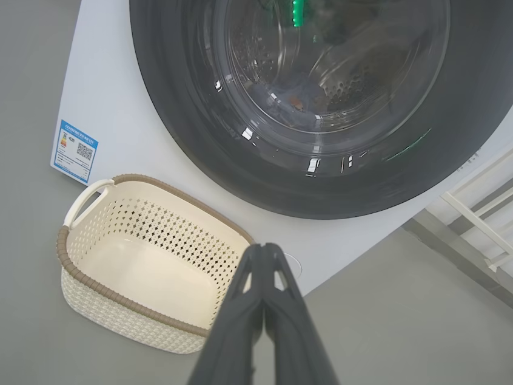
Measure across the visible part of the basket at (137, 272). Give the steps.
Physical span: about 23.0 cm
Opposite edges: (110, 329), (177, 190)
Span in the image = sqrt((177 - 110)^2 + (329 - 190)^2) = 154 px
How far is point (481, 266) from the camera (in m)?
1.432
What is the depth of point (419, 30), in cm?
34.6
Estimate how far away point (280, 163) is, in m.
0.439
